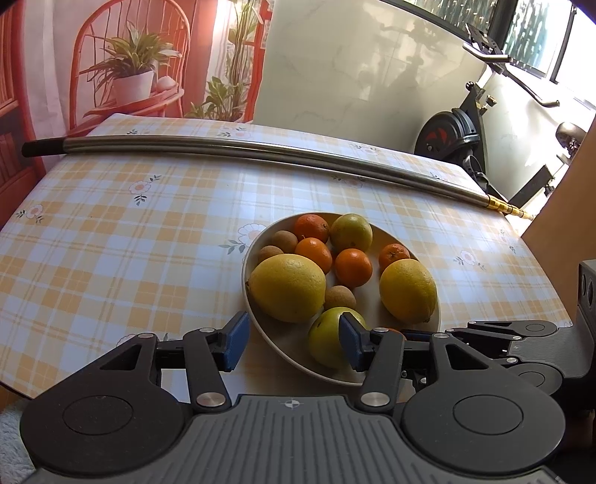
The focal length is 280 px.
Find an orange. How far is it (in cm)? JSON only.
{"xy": [352, 264], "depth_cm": 25.8}
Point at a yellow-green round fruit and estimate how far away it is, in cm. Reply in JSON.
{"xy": [286, 285], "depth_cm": 20.4}
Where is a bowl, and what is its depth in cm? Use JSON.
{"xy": [286, 338], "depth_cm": 21.4}
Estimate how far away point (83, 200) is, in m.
0.288
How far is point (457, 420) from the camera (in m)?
0.047
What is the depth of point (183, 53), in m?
0.657
